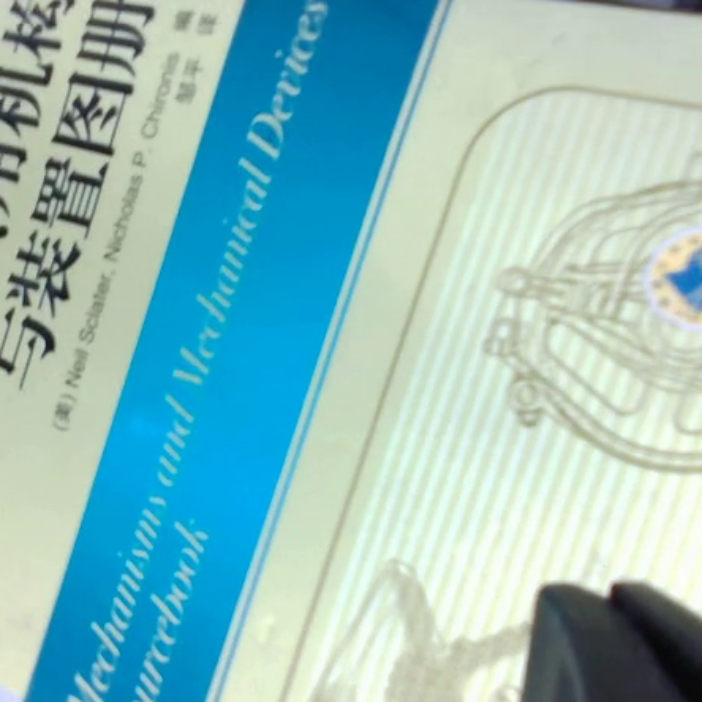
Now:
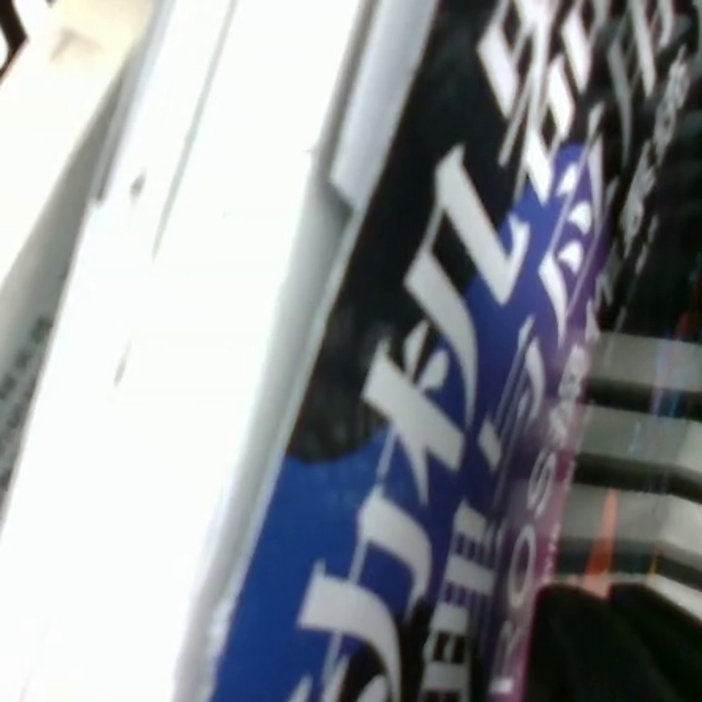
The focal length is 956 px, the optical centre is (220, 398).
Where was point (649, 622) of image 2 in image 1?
on the gripper
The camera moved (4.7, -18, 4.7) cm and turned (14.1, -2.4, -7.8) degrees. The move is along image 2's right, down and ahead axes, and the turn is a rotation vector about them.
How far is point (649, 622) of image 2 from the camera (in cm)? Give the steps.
In image 1: it moves with the camera, so can't triangulate
Depth by eye ≈ 10.4 cm
